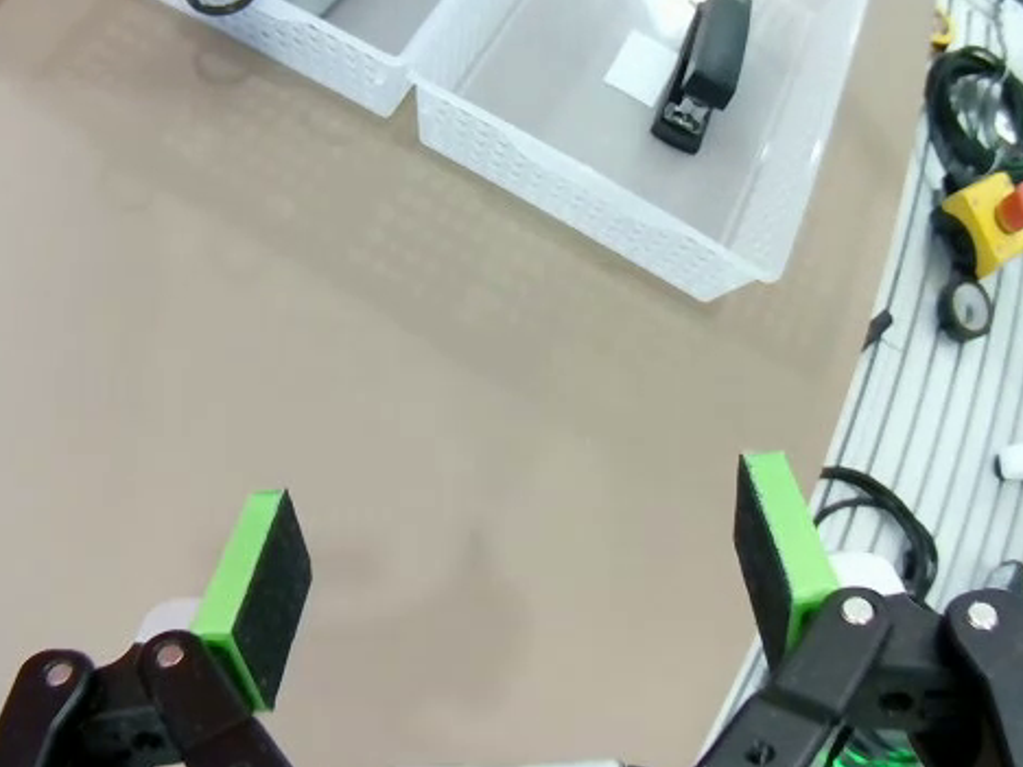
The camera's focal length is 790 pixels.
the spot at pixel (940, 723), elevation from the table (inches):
12
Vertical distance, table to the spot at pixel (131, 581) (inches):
0
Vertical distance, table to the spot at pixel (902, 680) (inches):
12
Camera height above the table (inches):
16
